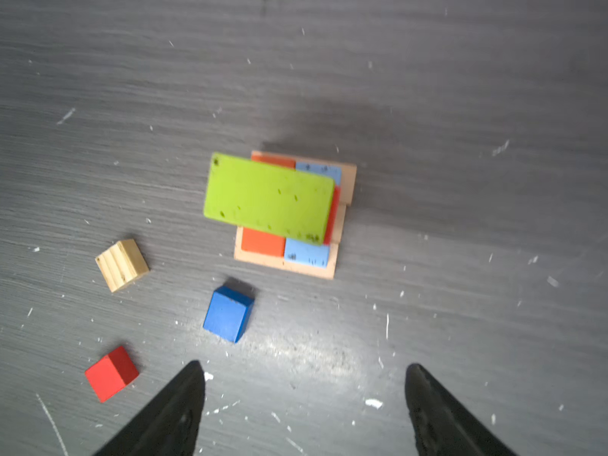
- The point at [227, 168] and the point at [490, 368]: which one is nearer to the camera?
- The point at [227, 168]
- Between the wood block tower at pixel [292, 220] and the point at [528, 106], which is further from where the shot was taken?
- The point at [528, 106]
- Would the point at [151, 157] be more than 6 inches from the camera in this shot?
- Yes
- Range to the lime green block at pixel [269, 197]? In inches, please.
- About 4.7 inches
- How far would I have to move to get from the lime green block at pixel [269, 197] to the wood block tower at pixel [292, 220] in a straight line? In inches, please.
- About 0.6 inches
